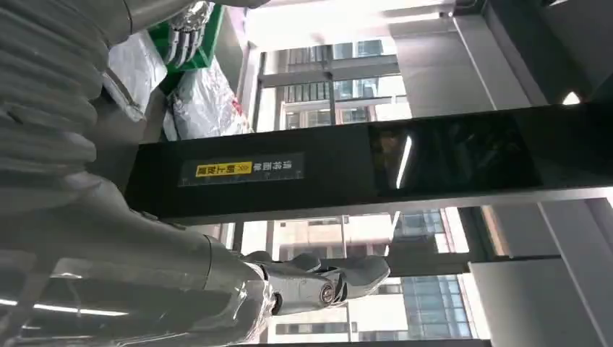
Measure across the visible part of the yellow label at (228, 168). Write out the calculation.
Real size ≈ 9.3 cm
Edge pixels: (195, 171), (252, 167)
Size in the image = √((252 - 195)² + (171 - 167)²) = 57 px
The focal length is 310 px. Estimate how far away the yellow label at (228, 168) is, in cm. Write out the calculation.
Depth = focal length × real size / size in the image = 310 × 9.3 / 57 = 50.6 cm
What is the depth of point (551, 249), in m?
2.449
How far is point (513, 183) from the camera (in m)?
0.426
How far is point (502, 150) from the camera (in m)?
0.451
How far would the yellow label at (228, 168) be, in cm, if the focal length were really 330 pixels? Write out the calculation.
Depth = focal length × real size / size in the image = 330 × 9.3 / 57 = 53.8 cm
